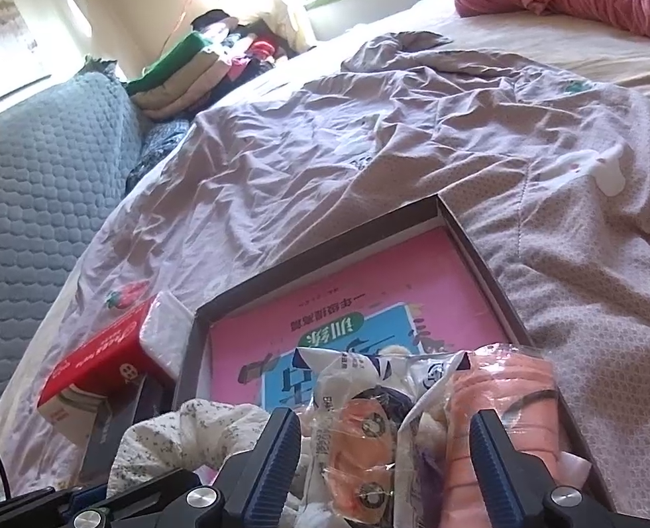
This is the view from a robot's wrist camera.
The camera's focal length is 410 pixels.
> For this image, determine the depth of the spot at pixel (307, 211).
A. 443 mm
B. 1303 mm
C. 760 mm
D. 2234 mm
A
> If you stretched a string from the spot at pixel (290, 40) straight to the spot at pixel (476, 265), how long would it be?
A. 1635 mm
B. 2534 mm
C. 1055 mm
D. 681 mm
B
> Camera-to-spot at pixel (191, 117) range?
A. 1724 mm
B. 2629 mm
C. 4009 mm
A
